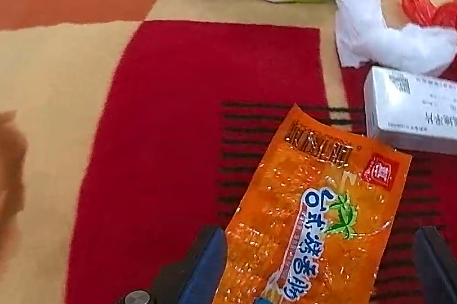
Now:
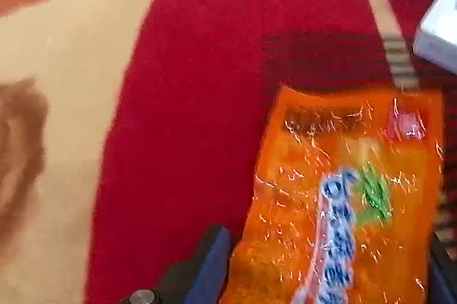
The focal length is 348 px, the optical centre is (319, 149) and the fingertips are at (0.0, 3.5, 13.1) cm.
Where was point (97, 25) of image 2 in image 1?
[73, 65]
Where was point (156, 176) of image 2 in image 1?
[126, 222]
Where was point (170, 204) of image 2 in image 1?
[138, 247]
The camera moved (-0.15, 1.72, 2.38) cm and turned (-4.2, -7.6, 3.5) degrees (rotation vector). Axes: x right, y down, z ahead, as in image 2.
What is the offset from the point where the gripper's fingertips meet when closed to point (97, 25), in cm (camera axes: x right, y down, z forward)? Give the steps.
Same point in image 1: (73, 65)
Lens distortion: too large to triangulate
Estimated depth: about 17.3 cm
Right of the camera: about -13.7 cm
Down from the camera: about -7.7 cm
Offset = (right, down, depth) - fingertips = (-13.7, -7.7, 17.3) - (0.0, 3.5, 13.1) = (-13.7, -11.2, 4.2) cm
Between the fingers? no
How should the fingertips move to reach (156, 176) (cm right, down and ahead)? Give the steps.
Same point in image 1: (126, 222)
Lens distortion: too large to triangulate
Estimated depth: about 12.9 cm
Right of the camera: about -6.6 cm
Down from the camera: about 1.1 cm
Offset = (right, down, depth) - fingertips = (-6.6, 1.1, 12.9) - (0.0, 3.5, 13.1) = (-6.6, -2.4, -0.2) cm
Between the fingers? no
